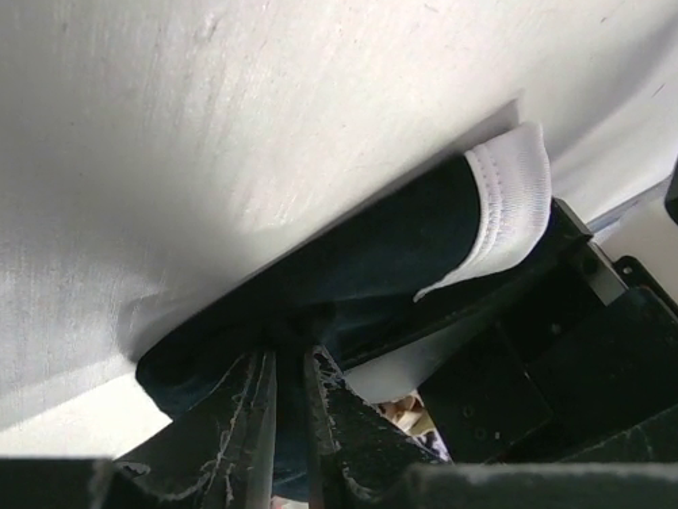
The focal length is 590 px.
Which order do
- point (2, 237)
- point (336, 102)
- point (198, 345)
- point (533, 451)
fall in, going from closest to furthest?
point (2, 237) → point (336, 102) → point (198, 345) → point (533, 451)

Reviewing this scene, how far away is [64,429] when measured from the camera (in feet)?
0.457

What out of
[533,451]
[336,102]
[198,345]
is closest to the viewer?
[336,102]

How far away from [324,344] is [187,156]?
0.081 m

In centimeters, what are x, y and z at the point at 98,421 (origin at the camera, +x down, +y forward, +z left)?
(4.5, 15.0, 6.5)

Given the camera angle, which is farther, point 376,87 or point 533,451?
point 533,451

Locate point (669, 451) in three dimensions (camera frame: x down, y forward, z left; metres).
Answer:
(0.060, 0.184, -0.101)

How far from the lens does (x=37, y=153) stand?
2.44 inches

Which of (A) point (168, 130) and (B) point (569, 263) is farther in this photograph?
(B) point (569, 263)

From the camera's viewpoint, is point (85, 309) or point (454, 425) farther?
point (454, 425)

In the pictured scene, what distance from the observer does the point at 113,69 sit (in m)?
0.059

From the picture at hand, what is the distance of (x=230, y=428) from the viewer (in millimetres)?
87

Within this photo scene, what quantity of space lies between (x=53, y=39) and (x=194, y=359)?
9.3cm

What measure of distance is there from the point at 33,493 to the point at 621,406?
0.211m

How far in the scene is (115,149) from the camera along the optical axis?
0.069m

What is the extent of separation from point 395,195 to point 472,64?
0.039 metres

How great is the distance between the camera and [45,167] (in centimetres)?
6.5

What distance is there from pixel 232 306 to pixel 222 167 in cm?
5.1

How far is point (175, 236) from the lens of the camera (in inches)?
3.76

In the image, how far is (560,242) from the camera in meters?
0.208

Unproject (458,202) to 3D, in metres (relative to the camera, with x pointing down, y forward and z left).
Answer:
(-0.012, 0.146, -0.028)

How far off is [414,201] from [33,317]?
88 millimetres

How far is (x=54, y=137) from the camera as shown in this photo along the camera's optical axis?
0.062 m
